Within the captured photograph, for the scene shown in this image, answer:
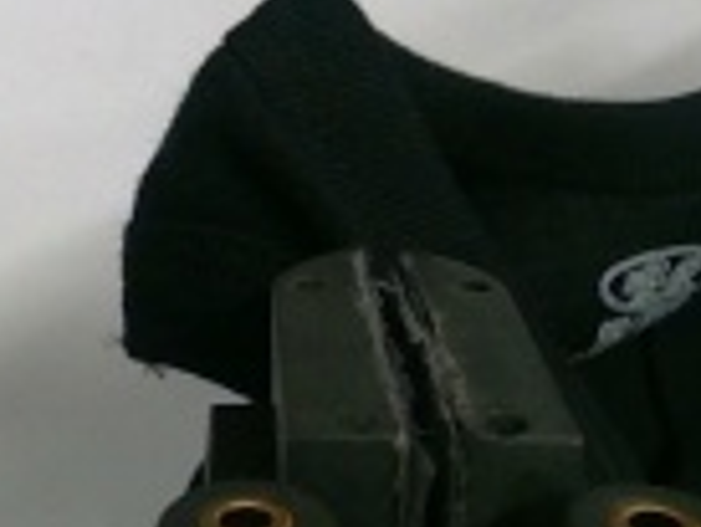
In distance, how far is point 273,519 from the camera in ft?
0.239

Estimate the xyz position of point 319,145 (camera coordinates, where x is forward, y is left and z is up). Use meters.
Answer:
(0.101, 0.003, 0.011)

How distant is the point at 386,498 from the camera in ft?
0.262

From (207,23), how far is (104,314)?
108 mm

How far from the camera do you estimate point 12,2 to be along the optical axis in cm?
28.5

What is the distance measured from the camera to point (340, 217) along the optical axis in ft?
0.330

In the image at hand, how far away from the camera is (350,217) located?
0.332 feet

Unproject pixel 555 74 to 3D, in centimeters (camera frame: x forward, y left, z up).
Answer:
(34.0, -6.1, 5.7)

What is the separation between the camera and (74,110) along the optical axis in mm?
266

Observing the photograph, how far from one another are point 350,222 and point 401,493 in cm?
2.9

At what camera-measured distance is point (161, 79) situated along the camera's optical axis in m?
0.283

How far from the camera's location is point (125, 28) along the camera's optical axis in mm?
293

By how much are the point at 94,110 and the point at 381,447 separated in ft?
0.676

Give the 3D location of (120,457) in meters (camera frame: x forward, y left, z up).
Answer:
(0.209, 0.044, -0.037)

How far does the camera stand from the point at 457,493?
7.9 cm
